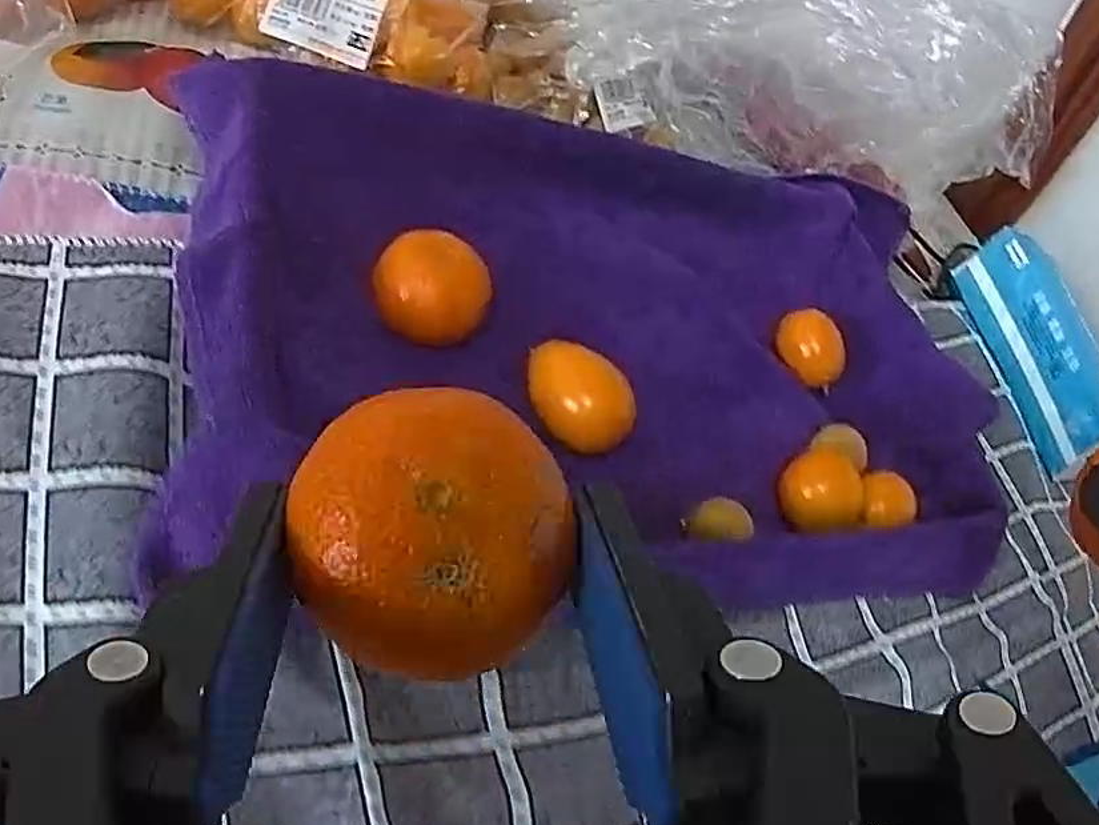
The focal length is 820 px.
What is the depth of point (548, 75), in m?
0.385
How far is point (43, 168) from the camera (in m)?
0.280
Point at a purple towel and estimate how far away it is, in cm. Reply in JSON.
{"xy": [670, 264], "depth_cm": 36.3}
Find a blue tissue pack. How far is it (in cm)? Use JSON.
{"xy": [1011, 288], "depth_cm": 42.0}
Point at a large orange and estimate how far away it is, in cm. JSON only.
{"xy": [433, 535], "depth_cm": 9.7}
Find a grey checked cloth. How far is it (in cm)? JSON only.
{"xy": [4, 396], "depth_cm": 21.3}
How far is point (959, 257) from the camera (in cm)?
50.9
